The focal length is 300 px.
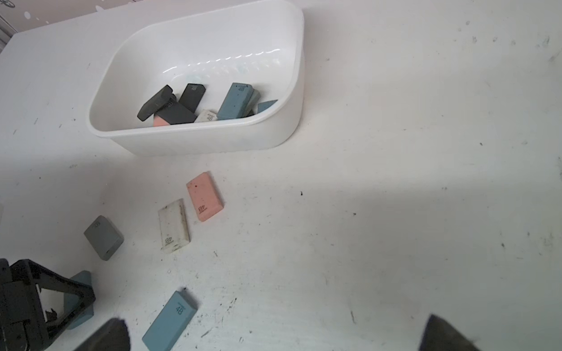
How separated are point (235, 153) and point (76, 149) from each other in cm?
24.6

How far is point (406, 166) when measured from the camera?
0.900 feet

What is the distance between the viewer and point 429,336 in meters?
0.096

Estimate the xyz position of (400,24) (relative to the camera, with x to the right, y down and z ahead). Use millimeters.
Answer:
(139, -165, 350)

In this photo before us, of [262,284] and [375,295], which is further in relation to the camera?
[262,284]

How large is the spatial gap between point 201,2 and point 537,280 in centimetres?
53.5

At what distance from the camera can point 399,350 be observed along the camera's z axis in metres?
0.218

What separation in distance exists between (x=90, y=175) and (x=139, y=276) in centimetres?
16.1

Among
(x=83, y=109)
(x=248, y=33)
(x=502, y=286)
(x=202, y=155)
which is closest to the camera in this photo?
(x=502, y=286)

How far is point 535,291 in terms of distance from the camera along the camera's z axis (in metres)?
0.212

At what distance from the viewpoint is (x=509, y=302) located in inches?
8.41

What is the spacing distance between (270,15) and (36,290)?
328mm

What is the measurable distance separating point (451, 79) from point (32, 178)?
53.3cm

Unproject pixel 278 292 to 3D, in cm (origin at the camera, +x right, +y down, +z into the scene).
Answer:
(-0.2, 9.0, 25.6)

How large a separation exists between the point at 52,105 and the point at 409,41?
21.10 inches

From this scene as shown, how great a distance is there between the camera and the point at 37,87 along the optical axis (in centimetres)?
51.4

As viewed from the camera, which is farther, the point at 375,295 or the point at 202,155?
the point at 202,155

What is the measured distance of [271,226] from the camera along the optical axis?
0.283 metres

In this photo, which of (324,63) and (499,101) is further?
(324,63)

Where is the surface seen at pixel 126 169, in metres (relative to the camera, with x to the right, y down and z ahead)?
(-0.190, -0.007, 0.367)

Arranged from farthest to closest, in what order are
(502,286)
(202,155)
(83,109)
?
(83,109)
(202,155)
(502,286)

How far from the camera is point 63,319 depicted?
26.1 centimetres

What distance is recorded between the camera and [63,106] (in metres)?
0.468
